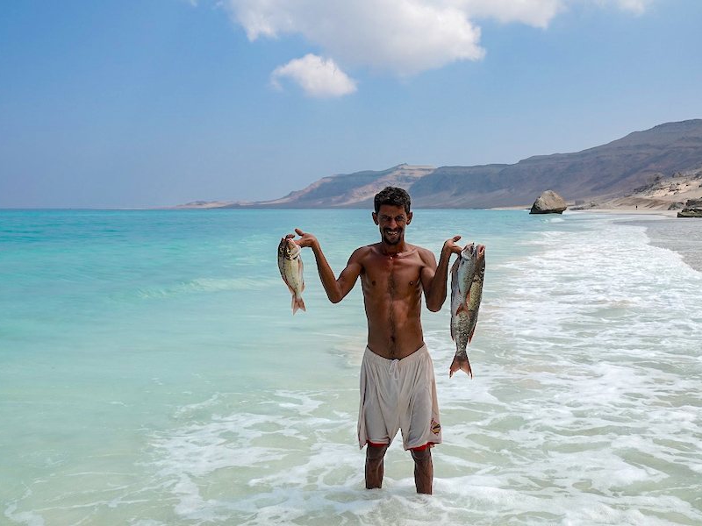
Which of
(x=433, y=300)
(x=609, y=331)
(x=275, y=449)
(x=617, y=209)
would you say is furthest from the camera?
(x=617, y=209)

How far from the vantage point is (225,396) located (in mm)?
6143

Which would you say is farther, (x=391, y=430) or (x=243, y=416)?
(x=243, y=416)

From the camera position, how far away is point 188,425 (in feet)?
17.7

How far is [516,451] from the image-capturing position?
450cm

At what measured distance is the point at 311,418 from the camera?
5.39 m

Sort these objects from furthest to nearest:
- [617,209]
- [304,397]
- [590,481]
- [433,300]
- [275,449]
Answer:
[617,209]
[304,397]
[275,449]
[590,481]
[433,300]

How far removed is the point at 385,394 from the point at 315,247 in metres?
0.92

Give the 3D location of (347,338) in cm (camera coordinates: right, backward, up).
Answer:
(-6, -859, -109)

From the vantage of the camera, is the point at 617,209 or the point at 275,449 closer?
the point at 275,449

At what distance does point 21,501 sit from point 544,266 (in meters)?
15.0

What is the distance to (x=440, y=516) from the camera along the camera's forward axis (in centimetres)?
358

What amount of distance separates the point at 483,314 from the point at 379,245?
680 centimetres

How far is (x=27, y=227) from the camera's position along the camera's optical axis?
193ft

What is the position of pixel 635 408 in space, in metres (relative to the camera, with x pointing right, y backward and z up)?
(2.54, -5.27, -1.30)

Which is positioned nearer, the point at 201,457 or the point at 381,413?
the point at 381,413

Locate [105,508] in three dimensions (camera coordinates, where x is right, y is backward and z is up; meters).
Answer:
(-1.61, -3.93, -1.61)

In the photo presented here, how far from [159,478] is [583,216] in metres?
62.0

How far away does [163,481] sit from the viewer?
14.1 ft

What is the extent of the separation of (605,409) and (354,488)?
2.58m

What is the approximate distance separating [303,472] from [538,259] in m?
15.8

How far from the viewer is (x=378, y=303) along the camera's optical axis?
11.1 feet

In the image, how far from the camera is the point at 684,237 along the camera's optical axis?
2388cm
